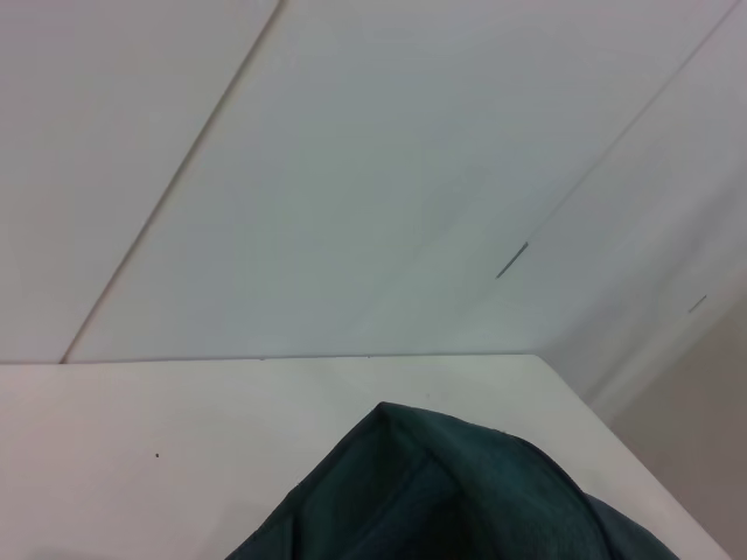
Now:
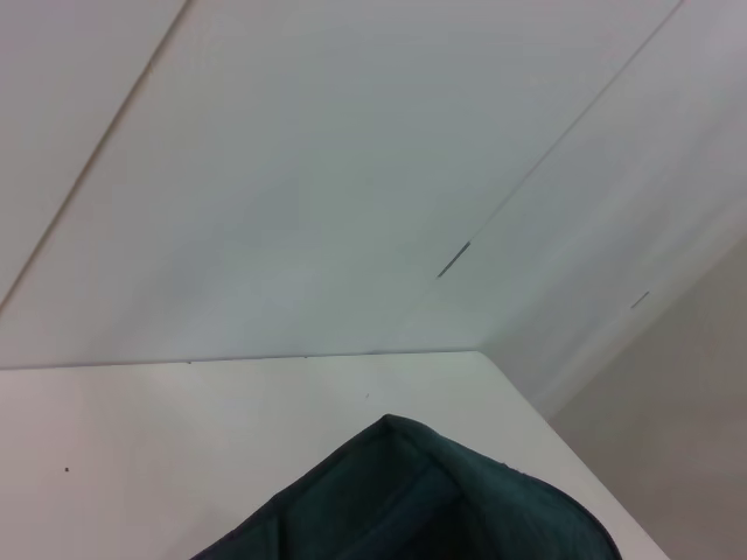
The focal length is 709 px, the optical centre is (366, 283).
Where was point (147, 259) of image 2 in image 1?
[227, 260]
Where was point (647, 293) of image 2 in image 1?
[706, 296]
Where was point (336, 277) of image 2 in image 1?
[398, 277]
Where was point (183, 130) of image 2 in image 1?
[264, 138]
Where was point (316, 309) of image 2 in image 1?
[379, 309]
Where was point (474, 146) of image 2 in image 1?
[532, 148]
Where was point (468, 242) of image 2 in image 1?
[526, 243]
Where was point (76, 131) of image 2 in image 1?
[171, 141]
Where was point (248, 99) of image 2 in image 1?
[322, 108]
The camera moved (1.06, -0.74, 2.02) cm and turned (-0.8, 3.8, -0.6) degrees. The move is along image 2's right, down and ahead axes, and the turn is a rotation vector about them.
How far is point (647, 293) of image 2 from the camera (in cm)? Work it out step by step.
In image 1: (706, 296)
Lens distortion: small
With the camera's turn undone = (706, 296) rotated by (0.8, -3.8, 0.6) degrees = (650, 289)
Shift in y = 289 − 293 = -4 px, too small to triangulate
Depth by eye ≈ 129.2 cm
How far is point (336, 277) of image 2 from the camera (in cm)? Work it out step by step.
In image 1: (398, 277)
Lens distortion: small
With the camera's turn undone = (398, 277) rotated by (0.8, -3.8, 0.6) degrees = (351, 267)
Shift in x = 351 − 336 = 15 px
Pixels from centre = 351 − 366 = -15 px
Depth = (focal length × move right − pixels from centre × move ahead) / shift = (709 × 1.06 − (-15) × 2.02) / 15 = (751.54 − (-30.3)) / 15 = 781.84 / 15 = 52.1 cm
